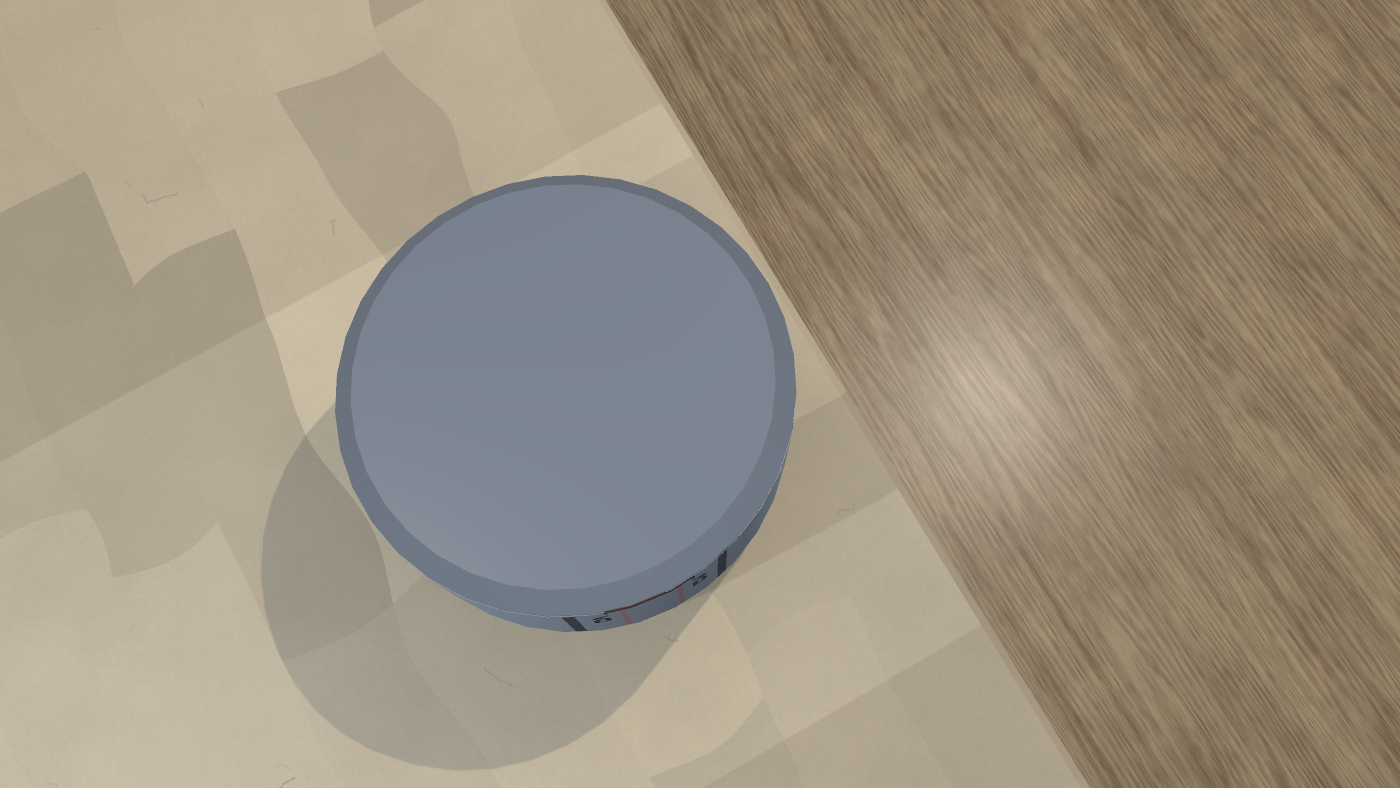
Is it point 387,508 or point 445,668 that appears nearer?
point 387,508

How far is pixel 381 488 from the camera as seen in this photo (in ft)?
0.70

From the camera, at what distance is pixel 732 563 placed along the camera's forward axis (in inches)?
9.39

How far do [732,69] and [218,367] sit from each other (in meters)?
1.03

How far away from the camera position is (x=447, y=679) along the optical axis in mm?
238

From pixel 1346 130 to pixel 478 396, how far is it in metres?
1.22

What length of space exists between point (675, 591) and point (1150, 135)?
112.0 centimetres

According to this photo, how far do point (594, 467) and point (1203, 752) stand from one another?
975mm

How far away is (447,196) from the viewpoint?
10.56 inches

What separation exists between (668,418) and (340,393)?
61 millimetres

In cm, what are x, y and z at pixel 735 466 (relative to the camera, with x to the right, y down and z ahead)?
(0.6, 1.3, 21.4)

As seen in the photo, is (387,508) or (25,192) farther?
(25,192)

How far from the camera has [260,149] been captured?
27.2cm

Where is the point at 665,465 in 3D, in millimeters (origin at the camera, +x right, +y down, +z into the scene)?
(-6, 13, 214)

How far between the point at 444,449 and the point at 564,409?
0.88 inches

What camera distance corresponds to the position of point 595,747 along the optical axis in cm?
23.4

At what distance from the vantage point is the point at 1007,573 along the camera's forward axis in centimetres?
107.5

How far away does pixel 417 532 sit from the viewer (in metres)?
0.21

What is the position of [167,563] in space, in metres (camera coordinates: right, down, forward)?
(-0.108, 0.034, 0.245)

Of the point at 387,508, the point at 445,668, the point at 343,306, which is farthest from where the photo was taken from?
the point at 343,306

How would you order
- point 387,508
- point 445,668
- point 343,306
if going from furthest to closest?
point 343,306, point 445,668, point 387,508

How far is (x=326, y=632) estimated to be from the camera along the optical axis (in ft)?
0.79
